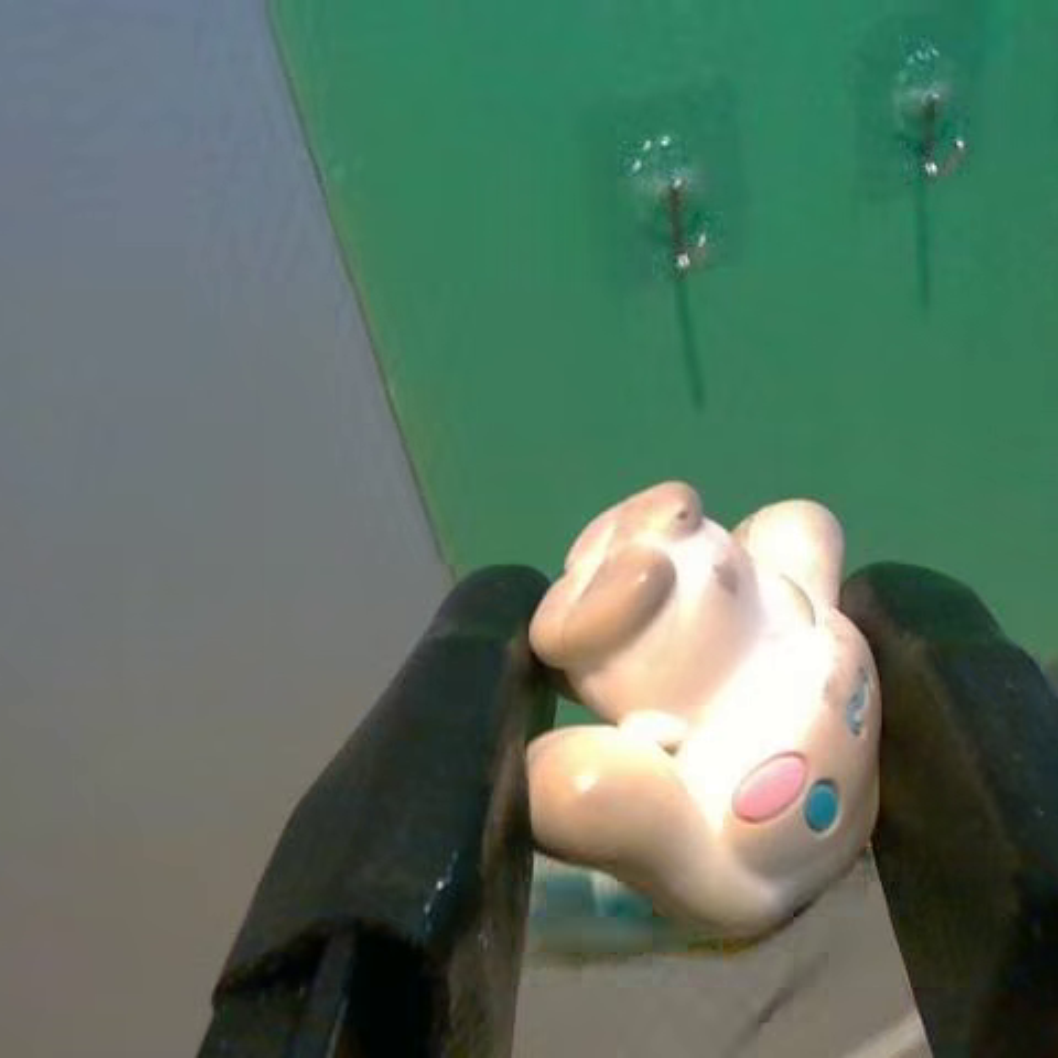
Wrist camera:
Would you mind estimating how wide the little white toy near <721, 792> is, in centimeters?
Just about 2.5 centimeters.
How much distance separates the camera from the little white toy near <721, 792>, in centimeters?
7.2 centimeters or so.
